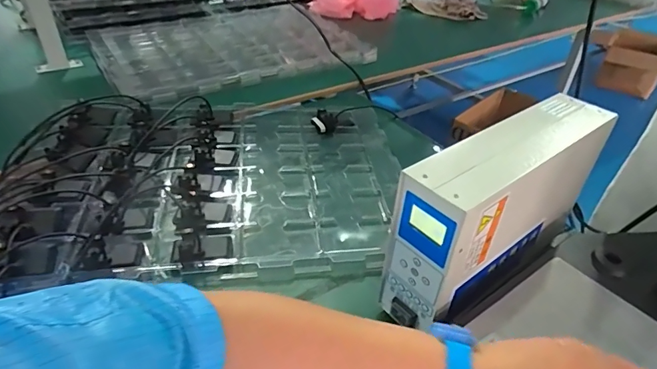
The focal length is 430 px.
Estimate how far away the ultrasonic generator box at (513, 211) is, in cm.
53.5
